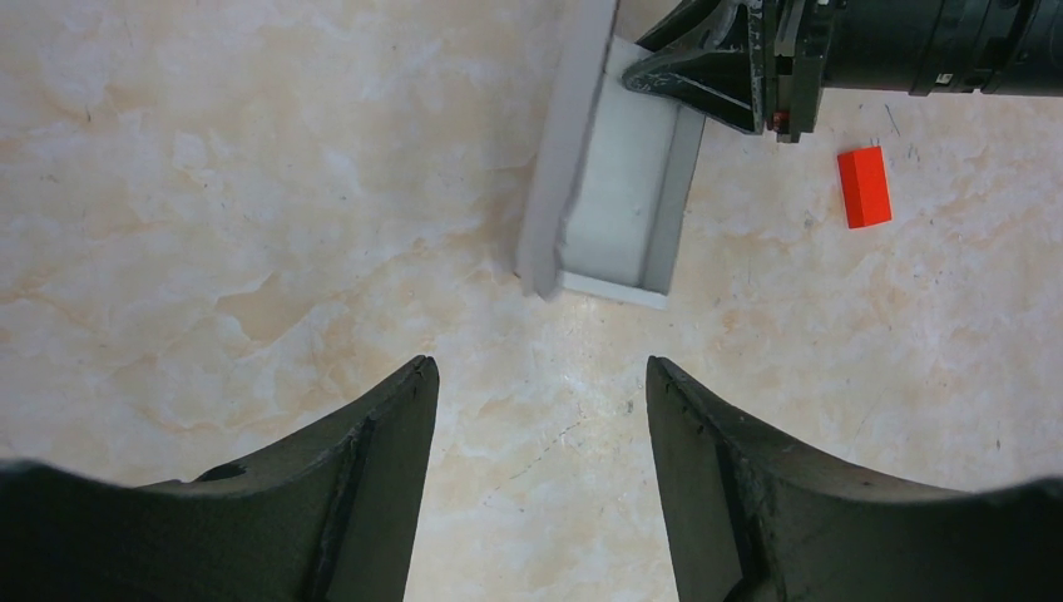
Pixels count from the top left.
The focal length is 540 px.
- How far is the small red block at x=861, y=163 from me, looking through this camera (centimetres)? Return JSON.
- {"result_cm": 34.8}
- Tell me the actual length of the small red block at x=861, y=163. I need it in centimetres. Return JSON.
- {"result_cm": 4.9}
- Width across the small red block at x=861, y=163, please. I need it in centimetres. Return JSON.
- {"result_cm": 2.9}
